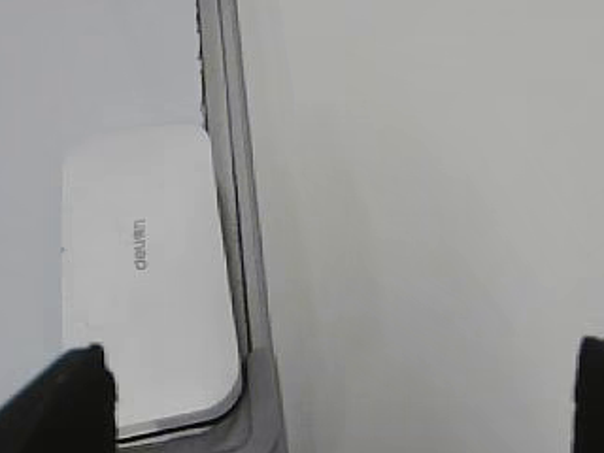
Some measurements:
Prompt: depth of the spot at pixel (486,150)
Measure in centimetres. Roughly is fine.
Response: Looks like 42 cm.

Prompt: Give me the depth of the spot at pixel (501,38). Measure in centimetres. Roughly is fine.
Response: Around 46 cm.

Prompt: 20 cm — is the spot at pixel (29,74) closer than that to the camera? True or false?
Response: False

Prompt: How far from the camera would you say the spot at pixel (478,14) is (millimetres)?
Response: I'd estimate 474 mm.

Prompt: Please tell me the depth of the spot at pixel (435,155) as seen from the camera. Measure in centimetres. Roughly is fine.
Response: The spot at pixel (435,155) sits about 42 cm away.

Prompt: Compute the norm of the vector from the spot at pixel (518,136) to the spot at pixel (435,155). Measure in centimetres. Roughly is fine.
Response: approx 4 cm

